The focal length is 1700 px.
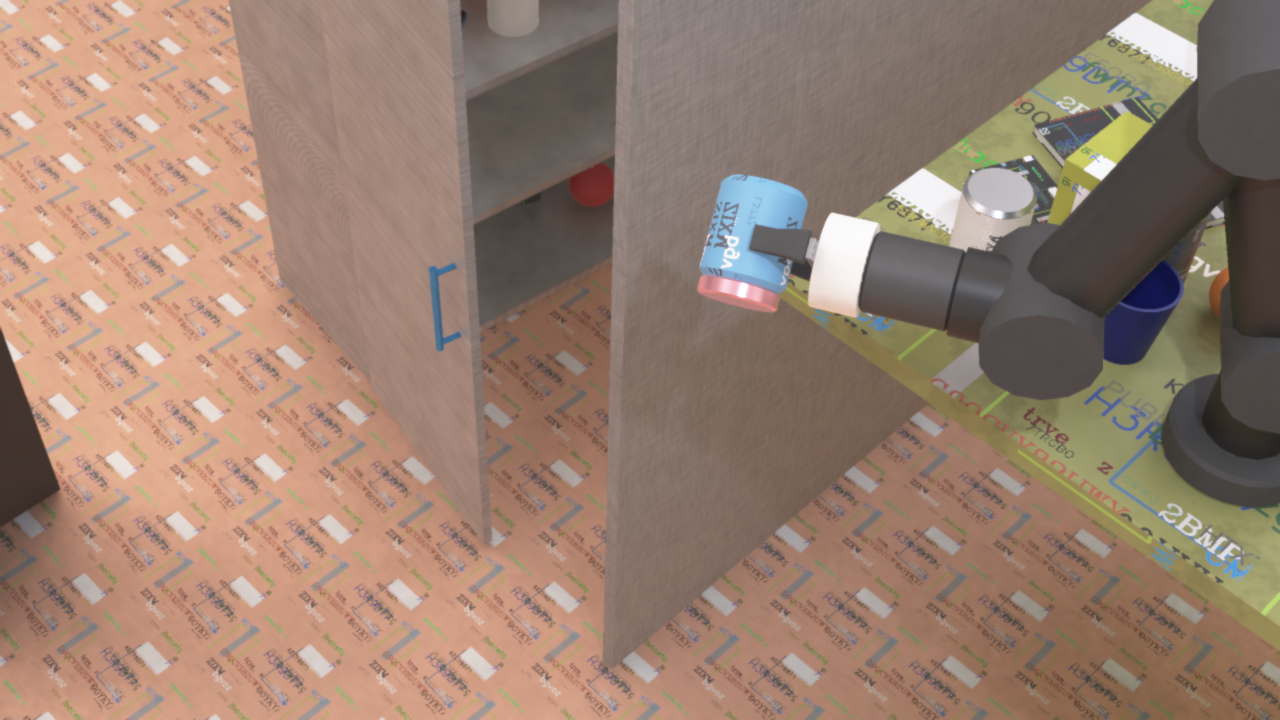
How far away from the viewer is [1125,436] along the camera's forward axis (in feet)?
4.874

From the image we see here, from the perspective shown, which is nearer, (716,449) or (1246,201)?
(1246,201)

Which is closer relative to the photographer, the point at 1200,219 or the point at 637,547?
the point at 1200,219

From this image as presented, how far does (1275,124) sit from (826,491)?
148.7 cm

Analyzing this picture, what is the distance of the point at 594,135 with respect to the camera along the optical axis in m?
2.731

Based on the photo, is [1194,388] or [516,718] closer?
[1194,388]

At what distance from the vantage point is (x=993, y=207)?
4.912ft

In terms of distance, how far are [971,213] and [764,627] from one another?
1.060m

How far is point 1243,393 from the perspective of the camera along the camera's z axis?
1351 mm

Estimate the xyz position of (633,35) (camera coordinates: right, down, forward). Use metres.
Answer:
(-0.006, -0.297, 1.557)

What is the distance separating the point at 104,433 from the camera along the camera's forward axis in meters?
2.627

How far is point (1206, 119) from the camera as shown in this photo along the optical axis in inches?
45.96

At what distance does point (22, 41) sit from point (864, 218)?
7.152 feet

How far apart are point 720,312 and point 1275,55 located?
93.7 centimetres

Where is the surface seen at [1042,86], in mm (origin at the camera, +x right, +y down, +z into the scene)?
(428, -291, 1804)

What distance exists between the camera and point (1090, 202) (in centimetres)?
128.3

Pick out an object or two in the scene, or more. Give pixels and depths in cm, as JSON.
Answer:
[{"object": "jar", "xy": [733, 237], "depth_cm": 138.4}]

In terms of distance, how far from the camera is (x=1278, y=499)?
4.694 ft
